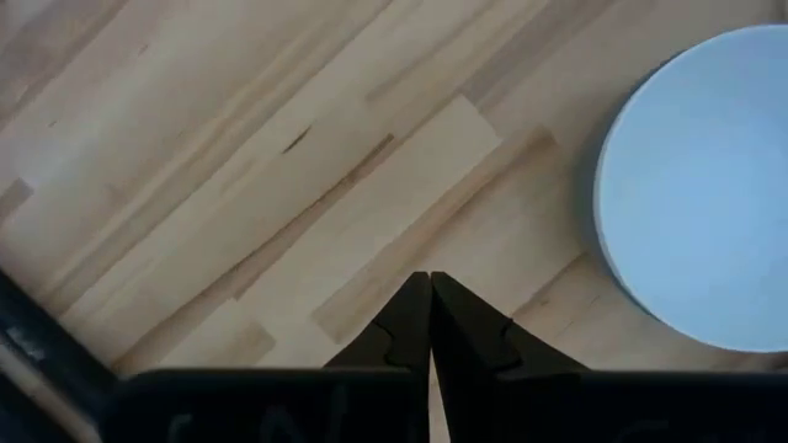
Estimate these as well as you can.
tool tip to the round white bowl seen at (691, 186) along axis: 4.2 inches
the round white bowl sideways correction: Right by 5.7 inches
